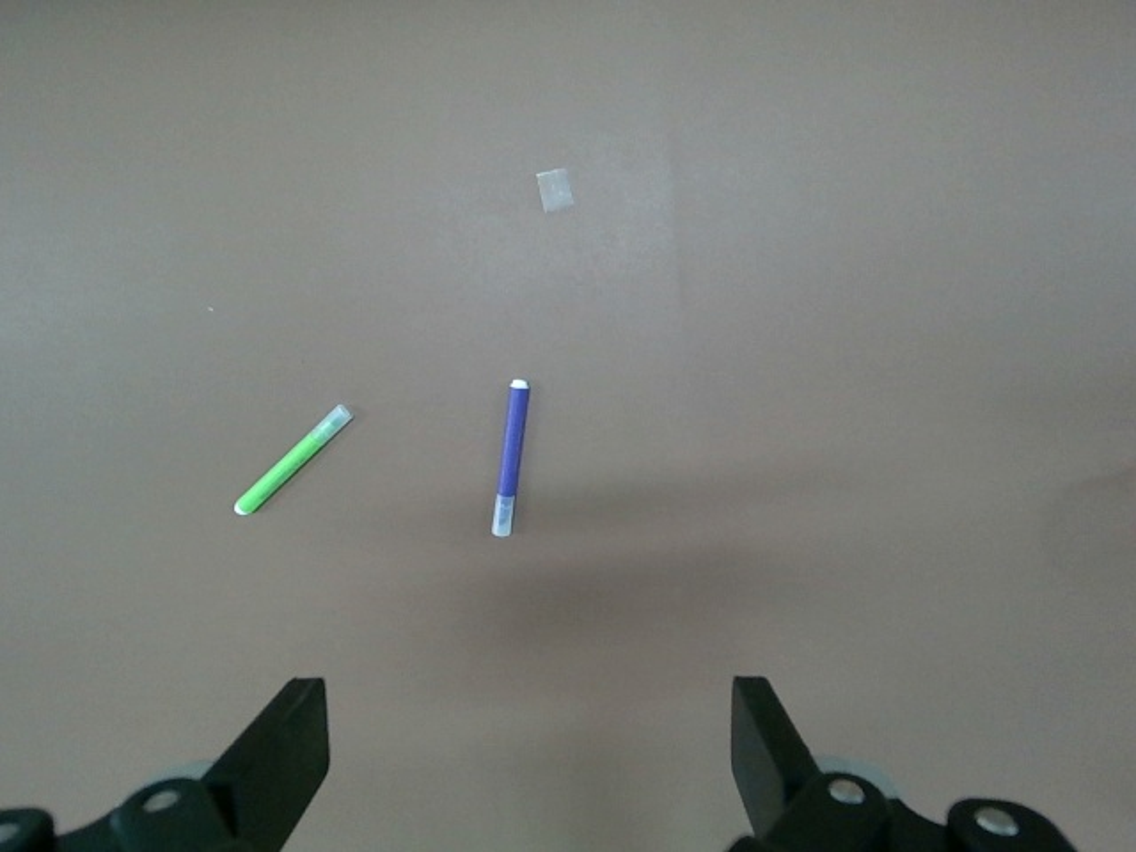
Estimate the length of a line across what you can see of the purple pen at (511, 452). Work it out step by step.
Real size ≈ 13.2 cm
Opposite edges: (500, 537), (521, 380)
Size in the image = √((521 − 500)² + (537 − 380)²) = 158 px
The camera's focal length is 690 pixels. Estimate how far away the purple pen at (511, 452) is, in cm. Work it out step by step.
Distance = focal length × real size / size in the image = 690 × 13.2 / 158 = 57.6 cm
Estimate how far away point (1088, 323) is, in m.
0.527
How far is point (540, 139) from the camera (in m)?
0.521
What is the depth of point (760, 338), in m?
0.540
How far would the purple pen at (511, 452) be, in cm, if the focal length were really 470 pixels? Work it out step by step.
Distance = focal length × real size / size in the image = 470 × 13.2 / 158 = 39.3 cm
